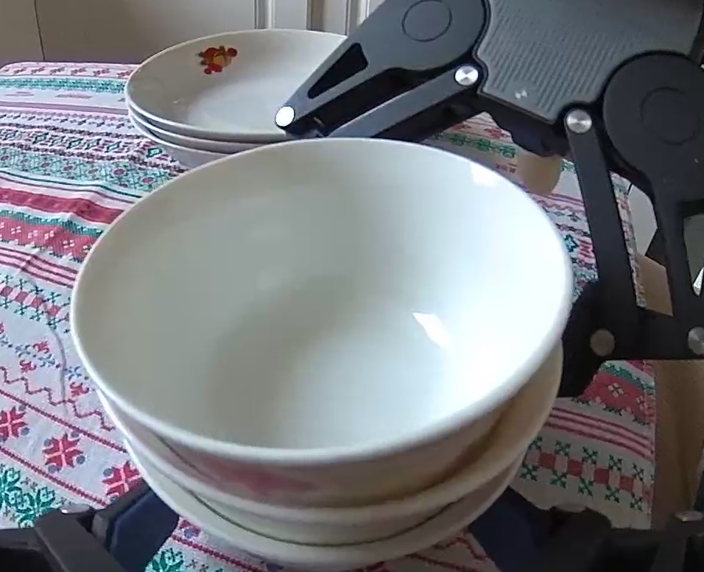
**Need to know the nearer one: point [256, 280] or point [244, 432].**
point [244, 432]

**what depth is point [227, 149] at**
25.6 cm

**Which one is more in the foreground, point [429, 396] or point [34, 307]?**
point [429, 396]

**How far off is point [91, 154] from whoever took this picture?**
32.7 cm

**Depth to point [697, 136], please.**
12.9 cm

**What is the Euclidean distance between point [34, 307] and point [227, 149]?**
11.8 cm

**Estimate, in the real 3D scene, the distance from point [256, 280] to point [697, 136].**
13.6 cm

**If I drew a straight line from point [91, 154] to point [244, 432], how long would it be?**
27.3 cm

